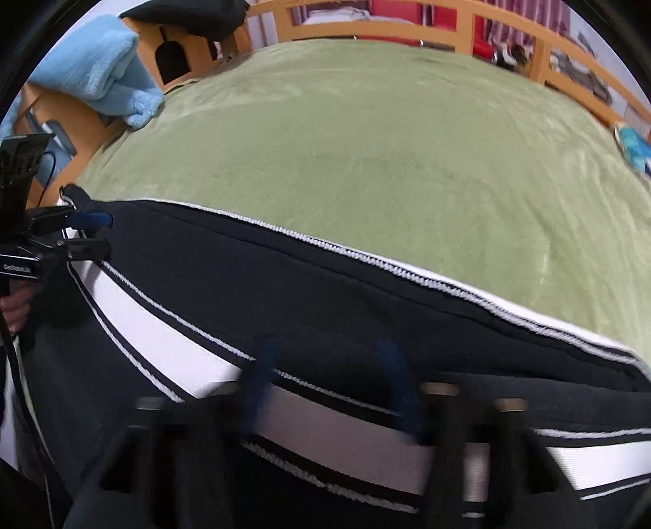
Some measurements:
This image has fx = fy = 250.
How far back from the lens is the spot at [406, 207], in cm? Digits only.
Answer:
16.6
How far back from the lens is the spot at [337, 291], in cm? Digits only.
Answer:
11.6
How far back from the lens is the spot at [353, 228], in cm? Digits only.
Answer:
16.0
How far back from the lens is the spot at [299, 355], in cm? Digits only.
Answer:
10.3
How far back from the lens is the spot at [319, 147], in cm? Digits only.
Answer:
21.8
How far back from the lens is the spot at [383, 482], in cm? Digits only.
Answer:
7.4
